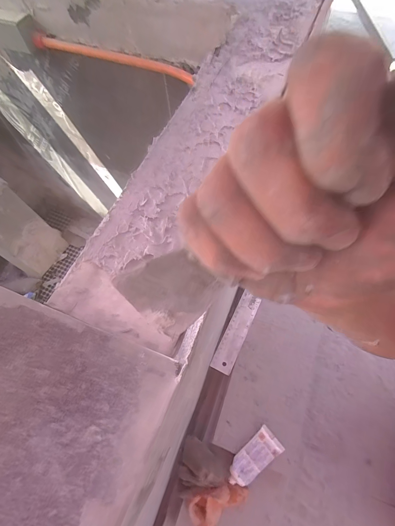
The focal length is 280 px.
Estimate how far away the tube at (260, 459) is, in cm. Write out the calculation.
Edge pixels: (229, 482), (275, 437)
Physical span ≈ 10.3 cm
Apparent span = √((275 − 229)² + (482 − 437)²) = 64 px
Distance from the camera = focal length × physical span ÷ apparent span = 280 × 10.3 ÷ 64 = 45.1 cm
